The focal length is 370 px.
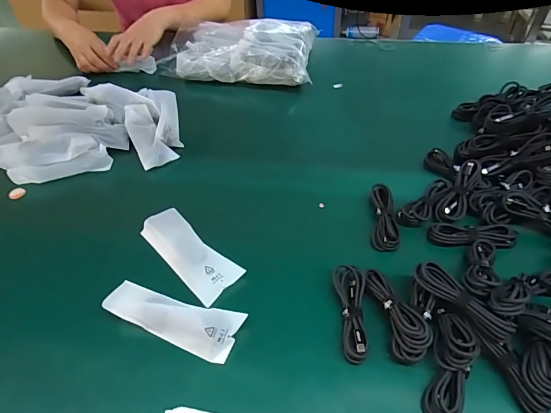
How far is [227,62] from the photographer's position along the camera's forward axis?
2.582 feet

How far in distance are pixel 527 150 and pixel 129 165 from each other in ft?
2.067

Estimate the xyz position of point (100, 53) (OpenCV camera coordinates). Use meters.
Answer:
(-0.392, -0.342, 0.834)

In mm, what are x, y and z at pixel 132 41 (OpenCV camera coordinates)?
(-312, -359, 811)

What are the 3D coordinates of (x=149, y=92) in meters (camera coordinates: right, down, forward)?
(-0.249, -0.225, 0.735)

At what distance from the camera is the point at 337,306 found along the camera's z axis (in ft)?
1.485

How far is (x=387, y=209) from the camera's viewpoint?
0.535m

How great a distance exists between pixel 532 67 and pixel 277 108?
1.825 metres

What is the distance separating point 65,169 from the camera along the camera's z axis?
0.612m

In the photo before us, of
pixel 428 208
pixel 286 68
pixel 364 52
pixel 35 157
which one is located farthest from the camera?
pixel 364 52

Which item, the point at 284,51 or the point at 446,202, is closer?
the point at 446,202

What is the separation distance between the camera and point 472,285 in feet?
1.369

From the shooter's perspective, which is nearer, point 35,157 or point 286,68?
point 35,157

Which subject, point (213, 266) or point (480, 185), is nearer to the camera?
point (213, 266)

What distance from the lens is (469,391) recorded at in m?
0.381

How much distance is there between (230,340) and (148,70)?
68.2 centimetres

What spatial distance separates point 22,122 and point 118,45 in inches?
11.05

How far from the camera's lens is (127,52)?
31.74 inches

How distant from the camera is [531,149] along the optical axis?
1.813 ft

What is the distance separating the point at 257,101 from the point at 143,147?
11.49 inches

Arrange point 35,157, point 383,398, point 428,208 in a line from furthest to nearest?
point 35,157 → point 428,208 → point 383,398

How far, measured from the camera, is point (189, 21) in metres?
0.909

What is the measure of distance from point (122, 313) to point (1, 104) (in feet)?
1.849
